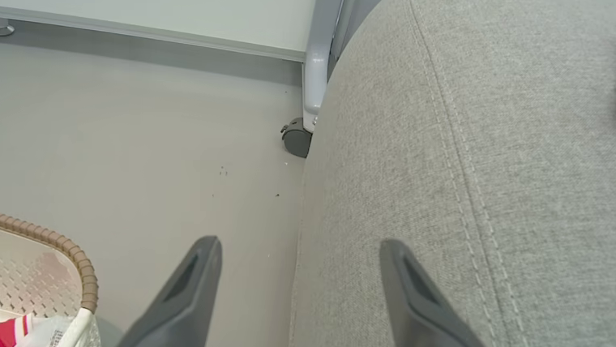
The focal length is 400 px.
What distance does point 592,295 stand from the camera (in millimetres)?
125

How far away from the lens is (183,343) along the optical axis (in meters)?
0.078

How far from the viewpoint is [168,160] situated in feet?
1.939

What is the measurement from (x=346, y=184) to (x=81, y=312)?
20.1cm

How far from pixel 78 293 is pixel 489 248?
32.2cm

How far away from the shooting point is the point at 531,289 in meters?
0.132

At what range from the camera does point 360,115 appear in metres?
0.269

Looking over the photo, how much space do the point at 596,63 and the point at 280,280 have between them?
0.376 m

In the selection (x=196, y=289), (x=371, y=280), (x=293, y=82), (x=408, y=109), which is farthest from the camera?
(x=293, y=82)

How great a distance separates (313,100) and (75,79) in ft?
1.374

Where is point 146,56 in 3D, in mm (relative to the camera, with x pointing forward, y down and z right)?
(771, -224, -312)

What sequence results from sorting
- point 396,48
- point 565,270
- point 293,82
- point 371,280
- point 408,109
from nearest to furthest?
point 565,270 → point 371,280 → point 408,109 → point 396,48 → point 293,82

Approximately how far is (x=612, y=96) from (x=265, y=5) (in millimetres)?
586

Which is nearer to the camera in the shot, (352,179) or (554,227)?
(554,227)

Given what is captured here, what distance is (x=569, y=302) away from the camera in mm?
125

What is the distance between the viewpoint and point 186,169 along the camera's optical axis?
0.585 m

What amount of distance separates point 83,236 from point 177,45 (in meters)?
0.477

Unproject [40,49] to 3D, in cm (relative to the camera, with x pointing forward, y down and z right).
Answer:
(72.8, -23.3, -49.7)

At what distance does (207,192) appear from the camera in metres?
0.562

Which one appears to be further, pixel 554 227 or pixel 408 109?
pixel 408 109

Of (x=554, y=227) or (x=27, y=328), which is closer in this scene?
(x=554, y=227)

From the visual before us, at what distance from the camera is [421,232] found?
0.554 feet

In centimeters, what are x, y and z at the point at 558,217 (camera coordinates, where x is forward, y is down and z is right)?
(14.8, 1.6, 9.1)
